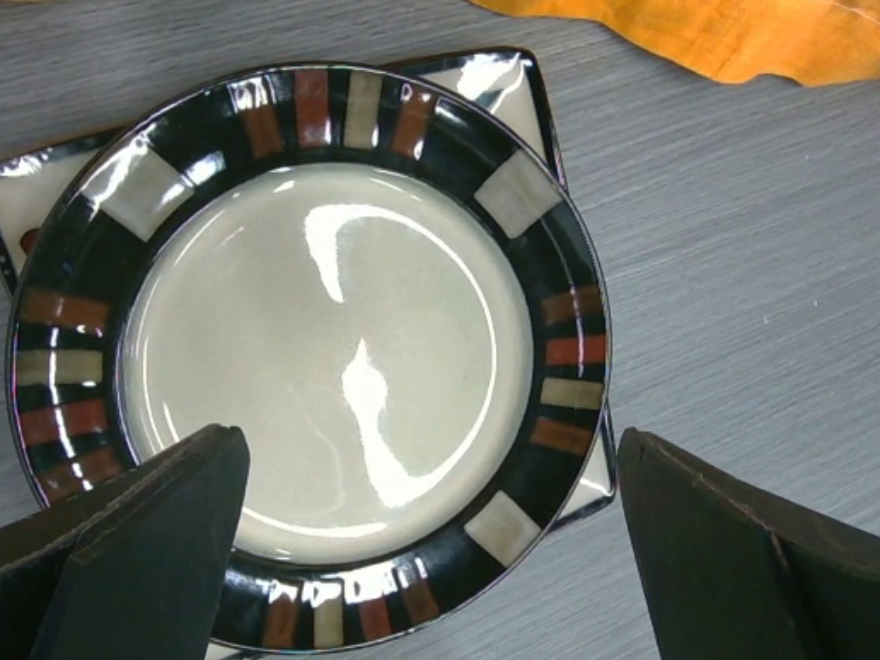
Since the square cream plate at [503, 81] won't move, the round dark-rimmed plate at [307, 336] must go to the right in the image to meet it.
In image terms, the vertical direction the round dark-rimmed plate at [307, 336] must move to reach the square cream plate at [503, 81] is up.
